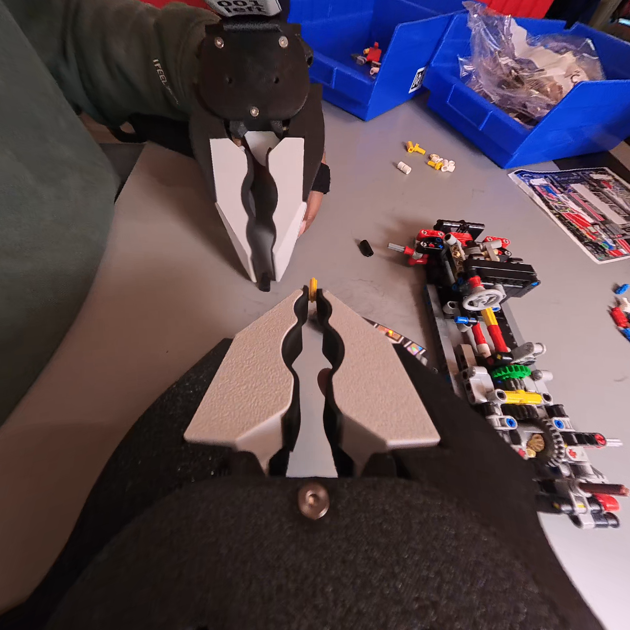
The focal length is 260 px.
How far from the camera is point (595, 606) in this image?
14.2 centimetres

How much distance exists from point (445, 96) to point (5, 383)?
22.62 inches

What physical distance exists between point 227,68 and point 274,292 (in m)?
0.149

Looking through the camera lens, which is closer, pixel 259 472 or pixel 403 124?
pixel 259 472

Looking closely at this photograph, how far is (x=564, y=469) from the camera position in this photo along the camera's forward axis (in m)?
0.156

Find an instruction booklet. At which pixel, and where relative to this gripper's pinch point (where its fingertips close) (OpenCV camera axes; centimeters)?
[579,208], offset (34.2, -12.4, 18.9)

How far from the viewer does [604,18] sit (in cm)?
345.1

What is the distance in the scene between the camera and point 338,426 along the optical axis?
0.236ft

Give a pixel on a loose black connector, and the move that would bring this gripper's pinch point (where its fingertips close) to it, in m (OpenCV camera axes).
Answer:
(366, 247), offset (0.049, -0.050, 0.098)

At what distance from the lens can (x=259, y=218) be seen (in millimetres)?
252

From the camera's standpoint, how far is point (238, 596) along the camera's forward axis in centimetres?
3.9

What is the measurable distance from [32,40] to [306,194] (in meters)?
0.312

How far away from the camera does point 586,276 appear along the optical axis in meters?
0.277

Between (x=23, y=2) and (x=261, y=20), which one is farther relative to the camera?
(x=23, y=2)

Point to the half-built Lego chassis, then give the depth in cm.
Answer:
[494,358], 18.0 cm

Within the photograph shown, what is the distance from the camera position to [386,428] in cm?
6.6

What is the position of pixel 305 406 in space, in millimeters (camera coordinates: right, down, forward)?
(-6, 61, 176)

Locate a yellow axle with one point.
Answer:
[312,288]

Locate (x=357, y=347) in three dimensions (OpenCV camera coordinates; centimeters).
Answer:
(1.5, 1.2, 9.2)

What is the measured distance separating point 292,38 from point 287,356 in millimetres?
200

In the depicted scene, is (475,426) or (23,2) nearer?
(475,426)
